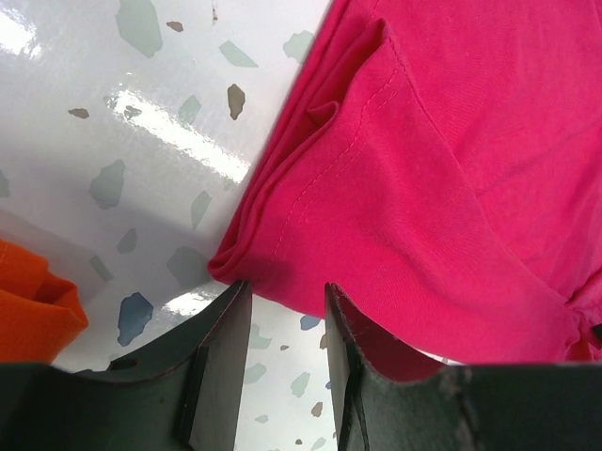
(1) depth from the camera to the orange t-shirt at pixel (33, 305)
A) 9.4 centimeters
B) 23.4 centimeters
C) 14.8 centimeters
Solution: A)
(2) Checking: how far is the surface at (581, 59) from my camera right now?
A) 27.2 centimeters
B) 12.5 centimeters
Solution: A)
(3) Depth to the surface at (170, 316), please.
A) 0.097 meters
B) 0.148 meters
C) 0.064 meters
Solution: B)
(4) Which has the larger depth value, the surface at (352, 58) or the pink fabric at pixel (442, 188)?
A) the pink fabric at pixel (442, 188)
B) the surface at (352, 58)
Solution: A)
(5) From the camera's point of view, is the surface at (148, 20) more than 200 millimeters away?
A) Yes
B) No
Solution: B)
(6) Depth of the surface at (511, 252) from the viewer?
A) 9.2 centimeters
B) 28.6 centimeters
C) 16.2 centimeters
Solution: B)
